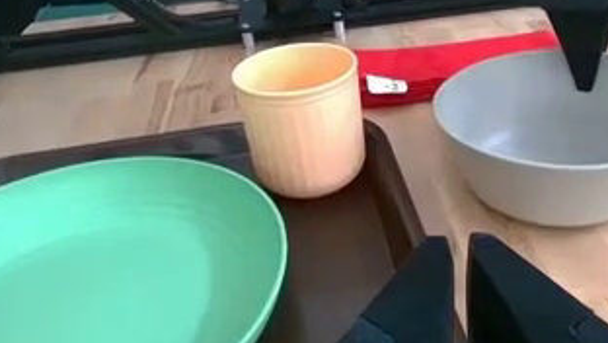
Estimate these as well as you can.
Pixel (256, 30) lies at roughly 75 centimeters from the camera.
Taking depth into account, pixel (560, 236) and the bowl near (562, 135) are 12 centimeters apart.
In the real scene, pixel (322, 252) and the tray near (402, 197) are separated by 6 centimeters, point to point.
From pixel (119, 151) to pixel (256, 30) it is 27 centimeters.
The range from the camera to the tray near (402, 197) is 41 centimeters.
The distance from the camera to the bowl near (562, 135) is 48 centimeters.
Pixel (363, 141) has a depth from the camera of 46 centimeters.
